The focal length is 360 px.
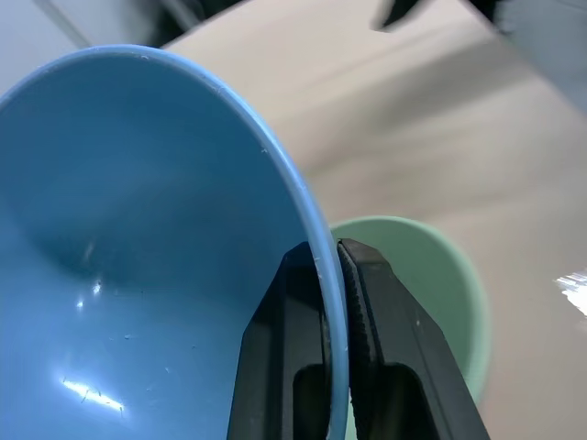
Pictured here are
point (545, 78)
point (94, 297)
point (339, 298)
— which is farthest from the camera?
point (545, 78)

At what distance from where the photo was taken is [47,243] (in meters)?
0.139

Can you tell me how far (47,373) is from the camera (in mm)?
134

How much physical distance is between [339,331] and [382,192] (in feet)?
0.707

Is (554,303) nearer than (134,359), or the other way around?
(134,359)

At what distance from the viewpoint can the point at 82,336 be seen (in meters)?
0.137

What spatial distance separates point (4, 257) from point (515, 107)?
1.038 feet

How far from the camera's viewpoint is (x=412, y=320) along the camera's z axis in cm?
6.4

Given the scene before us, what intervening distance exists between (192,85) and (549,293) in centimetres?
20.3

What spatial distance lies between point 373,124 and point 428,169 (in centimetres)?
7.1

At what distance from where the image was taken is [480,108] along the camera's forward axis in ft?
0.902

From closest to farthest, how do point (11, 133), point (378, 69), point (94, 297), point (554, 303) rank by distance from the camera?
point (11, 133)
point (94, 297)
point (554, 303)
point (378, 69)

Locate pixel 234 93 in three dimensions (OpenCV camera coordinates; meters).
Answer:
(-0.012, -0.025, 0.070)

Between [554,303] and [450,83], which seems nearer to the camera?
[554,303]

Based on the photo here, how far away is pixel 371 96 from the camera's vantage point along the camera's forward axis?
1.078ft

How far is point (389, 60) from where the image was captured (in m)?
0.346

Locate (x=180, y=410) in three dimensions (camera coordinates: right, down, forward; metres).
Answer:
(-0.039, 0.065, 0.123)

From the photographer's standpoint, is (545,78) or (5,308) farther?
(545,78)

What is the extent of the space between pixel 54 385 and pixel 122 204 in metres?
0.073

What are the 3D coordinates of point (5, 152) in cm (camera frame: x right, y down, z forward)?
(-9.3, -2.2, 11.6)

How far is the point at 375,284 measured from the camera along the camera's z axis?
2.69 inches

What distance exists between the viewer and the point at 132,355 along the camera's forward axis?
0.132 metres

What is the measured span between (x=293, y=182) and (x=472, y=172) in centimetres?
21.8
